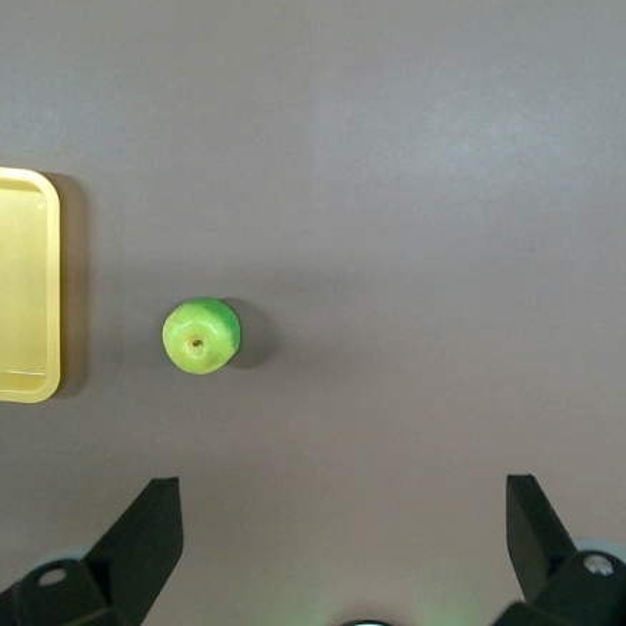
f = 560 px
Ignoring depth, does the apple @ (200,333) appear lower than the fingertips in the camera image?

no

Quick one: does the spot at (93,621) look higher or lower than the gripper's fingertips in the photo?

lower

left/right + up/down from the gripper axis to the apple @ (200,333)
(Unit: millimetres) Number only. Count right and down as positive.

-173, 39

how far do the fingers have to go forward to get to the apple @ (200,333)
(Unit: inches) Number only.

16.2

